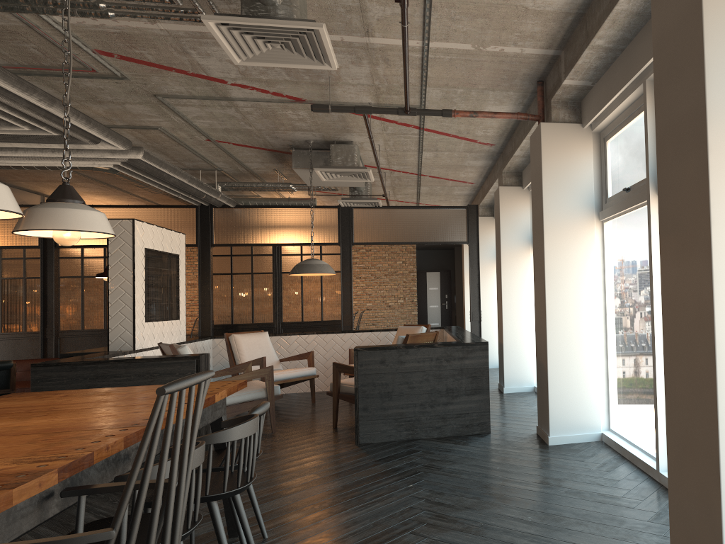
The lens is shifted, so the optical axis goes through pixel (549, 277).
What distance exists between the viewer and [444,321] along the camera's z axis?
54.4ft

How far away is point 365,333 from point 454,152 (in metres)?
2.90

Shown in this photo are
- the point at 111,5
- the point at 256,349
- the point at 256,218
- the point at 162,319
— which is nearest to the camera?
the point at 111,5

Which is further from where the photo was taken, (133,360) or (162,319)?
(162,319)

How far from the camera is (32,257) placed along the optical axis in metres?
9.05

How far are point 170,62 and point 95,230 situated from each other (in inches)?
102

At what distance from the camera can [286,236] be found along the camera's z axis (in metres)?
8.92

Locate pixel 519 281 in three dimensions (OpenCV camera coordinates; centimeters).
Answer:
(-39, 5, 765)

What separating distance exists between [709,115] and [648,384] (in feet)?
7.94

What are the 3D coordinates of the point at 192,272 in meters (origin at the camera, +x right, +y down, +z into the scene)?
(-7.82, -0.12, 12.92)

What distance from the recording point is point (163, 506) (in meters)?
1.66

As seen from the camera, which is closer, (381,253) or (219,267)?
(219,267)

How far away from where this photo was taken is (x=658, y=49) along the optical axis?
2.57 meters

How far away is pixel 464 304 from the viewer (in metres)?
13.1

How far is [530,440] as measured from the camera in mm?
4986

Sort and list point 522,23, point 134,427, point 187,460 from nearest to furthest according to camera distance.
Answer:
point 187,460, point 134,427, point 522,23

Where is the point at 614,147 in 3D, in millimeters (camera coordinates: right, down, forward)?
(532, -1063, 4808)

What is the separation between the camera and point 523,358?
7629mm

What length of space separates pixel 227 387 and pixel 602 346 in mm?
2865

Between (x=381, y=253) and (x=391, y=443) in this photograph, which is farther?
(x=381, y=253)

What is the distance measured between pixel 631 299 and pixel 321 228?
623 centimetres

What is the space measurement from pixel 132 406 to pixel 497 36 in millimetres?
3187

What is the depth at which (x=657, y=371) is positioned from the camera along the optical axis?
379cm
